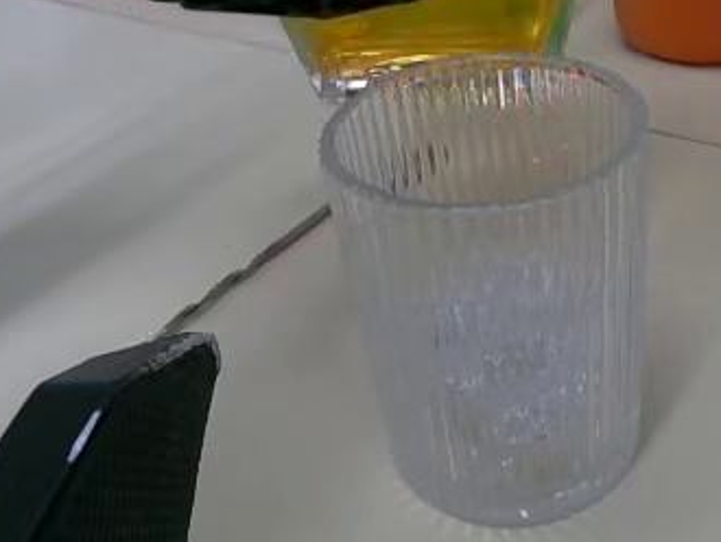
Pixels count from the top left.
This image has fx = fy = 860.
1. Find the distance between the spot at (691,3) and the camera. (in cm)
Approximately 35.2 cm.
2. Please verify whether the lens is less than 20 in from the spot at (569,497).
Yes.
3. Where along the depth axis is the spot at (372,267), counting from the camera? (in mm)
Approximately 176 mm.
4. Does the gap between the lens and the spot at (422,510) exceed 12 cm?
Yes.
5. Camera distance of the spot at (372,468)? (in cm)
Approximately 22.6 cm.
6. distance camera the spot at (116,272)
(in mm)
Approximately 318 mm.
